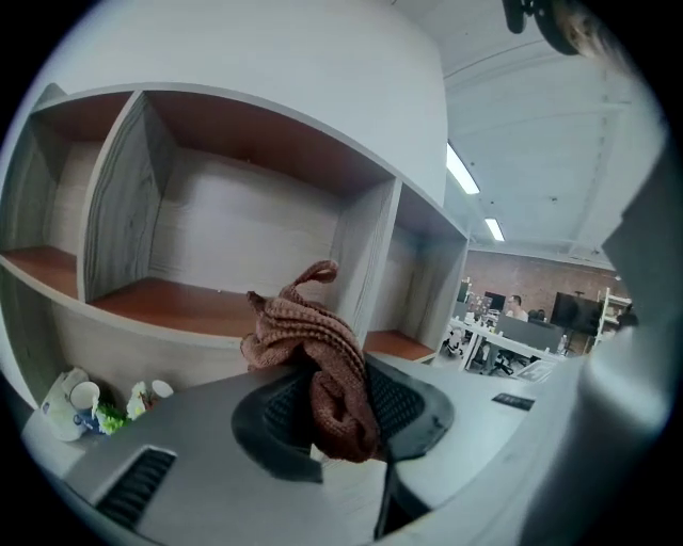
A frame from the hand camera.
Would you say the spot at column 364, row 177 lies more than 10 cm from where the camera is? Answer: yes
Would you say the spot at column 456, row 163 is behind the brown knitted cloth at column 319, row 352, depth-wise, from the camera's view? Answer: yes
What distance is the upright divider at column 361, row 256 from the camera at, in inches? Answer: I'd estimate 8.4 in.
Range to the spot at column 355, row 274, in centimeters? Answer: Around 21.7 cm.
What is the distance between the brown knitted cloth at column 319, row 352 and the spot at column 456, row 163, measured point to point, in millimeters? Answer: Best guess: 2135 mm.
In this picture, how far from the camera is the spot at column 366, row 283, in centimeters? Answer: That's 19.6 cm.
